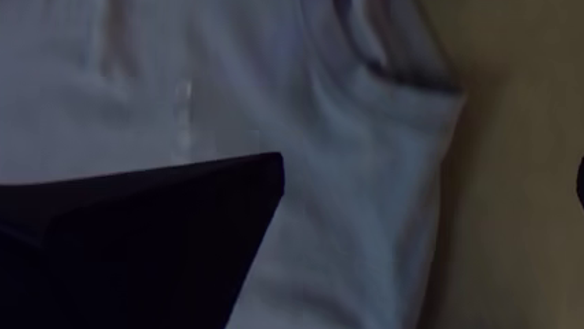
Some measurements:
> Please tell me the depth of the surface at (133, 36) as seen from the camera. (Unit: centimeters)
about 29.4 cm
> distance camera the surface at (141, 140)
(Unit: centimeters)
about 29.5 cm
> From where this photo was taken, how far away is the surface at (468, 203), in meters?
about 0.244 m
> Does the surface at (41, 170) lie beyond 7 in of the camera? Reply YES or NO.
YES
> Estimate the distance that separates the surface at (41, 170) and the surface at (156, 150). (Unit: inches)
about 4.5 in
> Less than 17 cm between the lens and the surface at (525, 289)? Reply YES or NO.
NO
